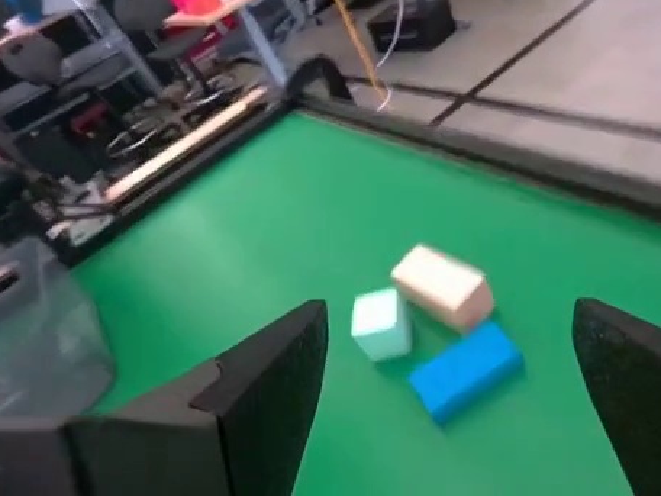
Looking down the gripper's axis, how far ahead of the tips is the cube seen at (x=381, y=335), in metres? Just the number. 0.152
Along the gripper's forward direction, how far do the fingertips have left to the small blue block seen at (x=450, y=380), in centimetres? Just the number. 11.8
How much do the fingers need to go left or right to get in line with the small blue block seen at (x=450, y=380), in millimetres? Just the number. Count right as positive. +16
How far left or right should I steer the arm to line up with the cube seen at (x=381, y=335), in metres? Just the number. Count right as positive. -0.023
